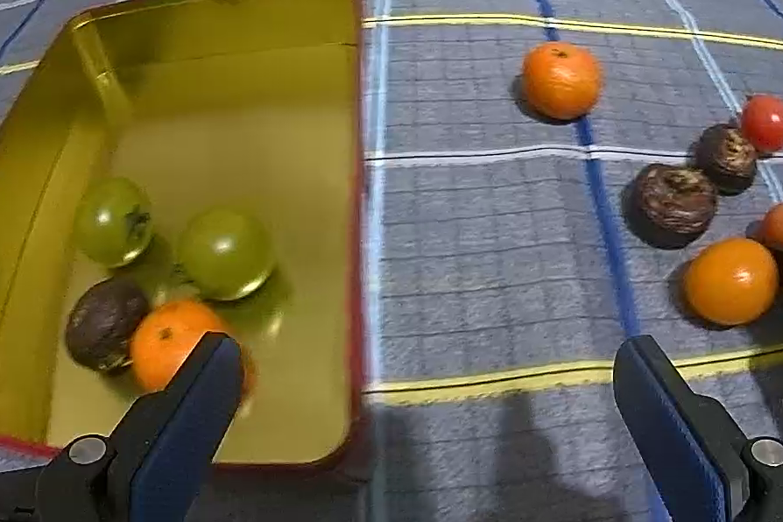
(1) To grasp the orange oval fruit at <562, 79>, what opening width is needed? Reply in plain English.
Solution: 1.6 inches, roughly.
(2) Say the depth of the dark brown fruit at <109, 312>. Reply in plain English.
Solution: I'd estimate 6.5 inches.
